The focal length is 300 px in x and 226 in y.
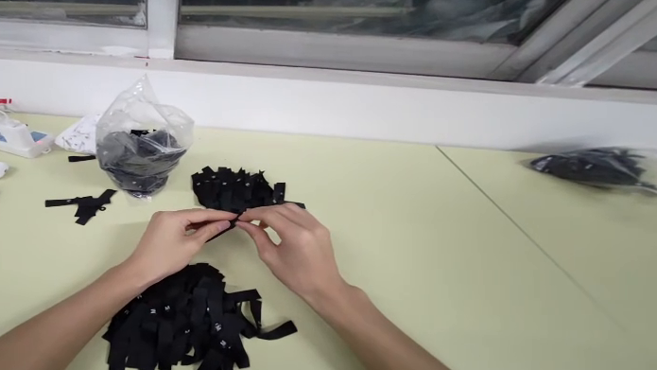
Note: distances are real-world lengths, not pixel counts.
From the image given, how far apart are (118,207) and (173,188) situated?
0.319ft

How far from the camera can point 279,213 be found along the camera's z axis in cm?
32.9

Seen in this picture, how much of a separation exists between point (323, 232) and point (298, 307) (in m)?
0.127

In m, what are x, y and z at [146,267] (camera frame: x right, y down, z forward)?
(-0.168, 0.114, 0.263)

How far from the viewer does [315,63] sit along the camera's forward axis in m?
0.653

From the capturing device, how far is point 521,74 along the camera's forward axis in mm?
803

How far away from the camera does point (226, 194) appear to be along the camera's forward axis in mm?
441

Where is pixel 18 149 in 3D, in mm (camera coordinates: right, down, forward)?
(-470, -79, 322)

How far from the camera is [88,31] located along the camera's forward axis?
406 millimetres

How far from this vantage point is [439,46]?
70.7cm

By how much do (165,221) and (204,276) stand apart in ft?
0.334

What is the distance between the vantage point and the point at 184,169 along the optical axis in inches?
18.21

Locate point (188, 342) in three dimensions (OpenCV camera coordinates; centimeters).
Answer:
(-12.5, 21.1, 27.6)

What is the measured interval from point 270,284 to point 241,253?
5.9 cm

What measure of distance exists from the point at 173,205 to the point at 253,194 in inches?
4.90

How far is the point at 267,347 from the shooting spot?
0.318 meters

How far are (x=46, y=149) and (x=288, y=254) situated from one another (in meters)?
0.457

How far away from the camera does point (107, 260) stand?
30.1 cm
